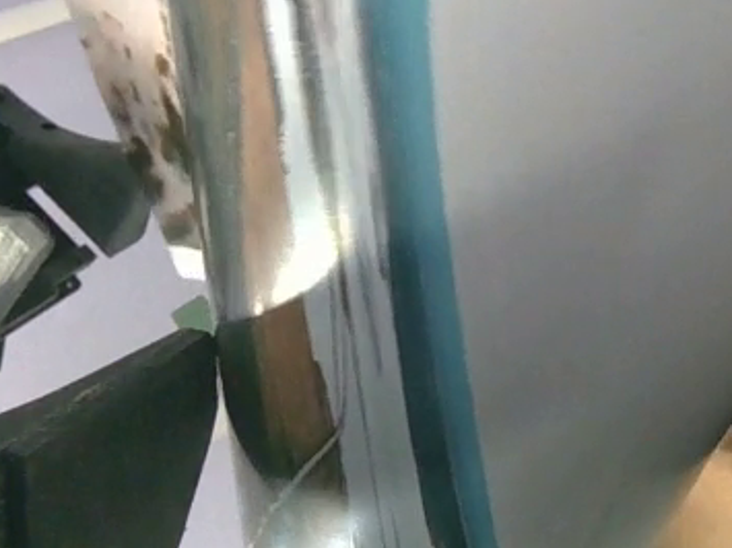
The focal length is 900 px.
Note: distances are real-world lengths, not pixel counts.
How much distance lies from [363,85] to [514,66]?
16 millimetres

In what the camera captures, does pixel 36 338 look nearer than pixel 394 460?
No

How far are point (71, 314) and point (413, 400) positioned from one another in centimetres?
87.0

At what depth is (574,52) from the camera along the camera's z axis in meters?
0.09

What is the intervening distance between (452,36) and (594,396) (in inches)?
1.90

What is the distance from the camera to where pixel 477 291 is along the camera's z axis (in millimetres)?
99

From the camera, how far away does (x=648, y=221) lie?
0.10 meters

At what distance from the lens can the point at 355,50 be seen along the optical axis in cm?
9.0

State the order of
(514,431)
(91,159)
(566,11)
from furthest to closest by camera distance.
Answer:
(91,159) > (514,431) > (566,11)

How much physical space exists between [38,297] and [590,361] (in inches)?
14.20

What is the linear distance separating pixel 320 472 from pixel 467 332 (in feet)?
0.10

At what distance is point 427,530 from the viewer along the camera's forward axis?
11.8cm

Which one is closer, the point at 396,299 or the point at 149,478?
the point at 396,299

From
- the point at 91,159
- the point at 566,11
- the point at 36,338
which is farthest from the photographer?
the point at 36,338

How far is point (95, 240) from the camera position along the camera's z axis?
0.44 meters

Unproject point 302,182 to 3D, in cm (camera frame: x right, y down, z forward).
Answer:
(-0.7, -1.0, 10.2)

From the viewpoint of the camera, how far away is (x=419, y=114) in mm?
91

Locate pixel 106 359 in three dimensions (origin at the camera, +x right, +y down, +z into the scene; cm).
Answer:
(-25.3, 8.4, 94.6)

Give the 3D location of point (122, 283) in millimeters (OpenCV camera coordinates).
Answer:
(-236, 8, 935)

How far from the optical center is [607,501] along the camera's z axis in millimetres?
119

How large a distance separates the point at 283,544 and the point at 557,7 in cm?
8.4

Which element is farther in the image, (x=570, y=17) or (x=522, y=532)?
(x=522, y=532)

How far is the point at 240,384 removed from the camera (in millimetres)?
127
